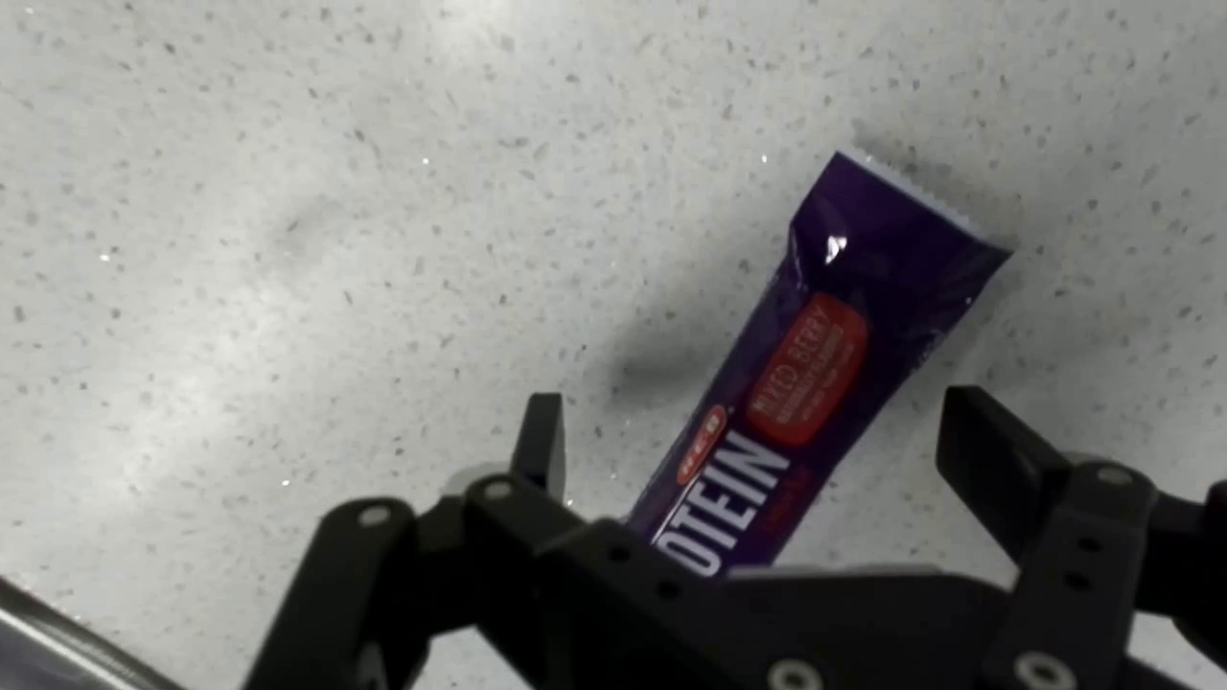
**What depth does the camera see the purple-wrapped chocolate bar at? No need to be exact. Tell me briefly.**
Maybe 6 in.

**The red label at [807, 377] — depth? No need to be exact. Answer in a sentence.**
That's 6 in.

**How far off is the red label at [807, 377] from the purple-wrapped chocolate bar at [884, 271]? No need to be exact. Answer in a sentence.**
My estimate is 1 in.

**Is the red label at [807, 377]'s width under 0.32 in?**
No.

